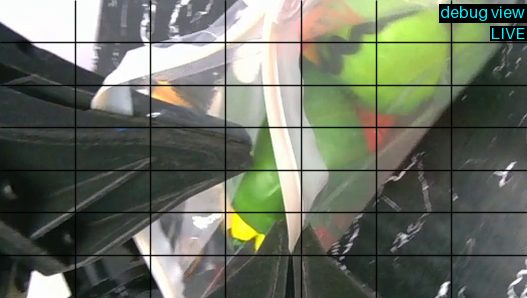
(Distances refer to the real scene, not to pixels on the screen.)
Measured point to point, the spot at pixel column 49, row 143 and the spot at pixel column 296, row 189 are 0.073 m apart.
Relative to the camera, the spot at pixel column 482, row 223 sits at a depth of 0.271 m.
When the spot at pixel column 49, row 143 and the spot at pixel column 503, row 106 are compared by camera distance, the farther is the spot at pixel column 503, row 106.
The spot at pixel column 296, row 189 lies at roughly 0.120 m from the camera.
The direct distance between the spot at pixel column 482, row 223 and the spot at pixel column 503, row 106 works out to 0.076 m.
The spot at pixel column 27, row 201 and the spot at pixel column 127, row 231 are 0.035 m apart.
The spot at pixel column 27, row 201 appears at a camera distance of 0.149 m.
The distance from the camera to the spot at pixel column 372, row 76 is 0.181 m.
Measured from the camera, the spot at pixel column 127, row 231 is 0.166 m away.
